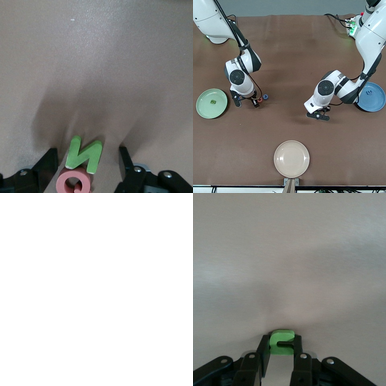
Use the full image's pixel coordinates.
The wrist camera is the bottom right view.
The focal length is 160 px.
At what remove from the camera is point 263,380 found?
169mm

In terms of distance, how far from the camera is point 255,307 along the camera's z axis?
15.8 centimetres

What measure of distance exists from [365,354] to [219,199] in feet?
0.690

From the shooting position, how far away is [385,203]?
0.140m

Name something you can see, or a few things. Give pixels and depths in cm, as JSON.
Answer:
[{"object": "bright green letter", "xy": [274, 343], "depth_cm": 14.7}]

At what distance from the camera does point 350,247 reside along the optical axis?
0.146 meters

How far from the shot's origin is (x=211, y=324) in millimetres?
163

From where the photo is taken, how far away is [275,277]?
0.153 meters

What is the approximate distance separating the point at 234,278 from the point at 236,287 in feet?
0.033

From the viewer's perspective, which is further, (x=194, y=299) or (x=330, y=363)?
(x=194, y=299)

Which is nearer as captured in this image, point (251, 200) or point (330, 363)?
point (330, 363)

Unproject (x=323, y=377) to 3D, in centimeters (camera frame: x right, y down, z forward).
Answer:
(2.3, 6.0, 10.5)

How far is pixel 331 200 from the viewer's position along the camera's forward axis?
0.465 feet

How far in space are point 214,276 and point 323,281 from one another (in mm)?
108

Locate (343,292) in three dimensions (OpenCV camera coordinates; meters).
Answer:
(0.053, 0.003, 0.152)

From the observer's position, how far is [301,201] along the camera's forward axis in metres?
0.143

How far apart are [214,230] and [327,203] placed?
11.0 centimetres

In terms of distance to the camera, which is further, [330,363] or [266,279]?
[266,279]
